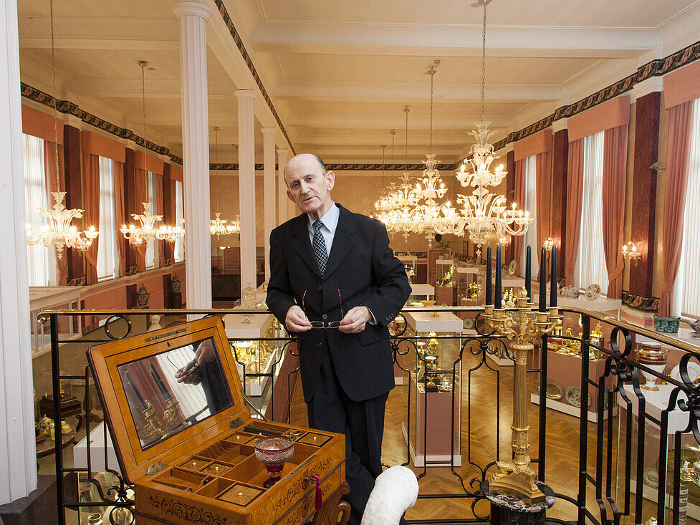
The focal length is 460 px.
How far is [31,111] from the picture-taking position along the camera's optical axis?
7254 millimetres

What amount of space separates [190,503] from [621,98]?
856cm

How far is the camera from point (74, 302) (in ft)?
25.7

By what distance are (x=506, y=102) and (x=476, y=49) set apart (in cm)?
365

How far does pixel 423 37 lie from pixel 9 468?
21.3 feet

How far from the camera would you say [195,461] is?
1389 mm

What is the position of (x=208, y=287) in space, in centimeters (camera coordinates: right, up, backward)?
(-135, -24, -439)

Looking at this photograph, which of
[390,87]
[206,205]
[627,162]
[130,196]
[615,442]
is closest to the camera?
[206,205]

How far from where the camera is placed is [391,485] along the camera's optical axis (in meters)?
1.02

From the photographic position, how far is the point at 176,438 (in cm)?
141

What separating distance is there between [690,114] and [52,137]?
31.9ft

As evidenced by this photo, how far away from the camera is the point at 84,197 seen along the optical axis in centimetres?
919

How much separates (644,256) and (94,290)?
9970 millimetres

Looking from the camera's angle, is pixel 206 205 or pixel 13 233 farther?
pixel 206 205

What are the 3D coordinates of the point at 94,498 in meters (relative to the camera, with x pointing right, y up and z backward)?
(-2.00, -1.85, -3.60)

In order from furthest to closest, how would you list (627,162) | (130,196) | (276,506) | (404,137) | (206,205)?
(404,137), (130,196), (627,162), (206,205), (276,506)

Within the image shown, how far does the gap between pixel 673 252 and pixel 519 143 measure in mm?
5880

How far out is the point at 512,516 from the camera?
1.90m

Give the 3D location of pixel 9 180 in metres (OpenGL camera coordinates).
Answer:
(-1.32, 0.32, -1.78)

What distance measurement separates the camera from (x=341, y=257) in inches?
69.9

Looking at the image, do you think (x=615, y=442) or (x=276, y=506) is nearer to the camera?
(x=276, y=506)

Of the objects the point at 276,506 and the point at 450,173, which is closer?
the point at 276,506

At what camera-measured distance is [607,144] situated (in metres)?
8.02
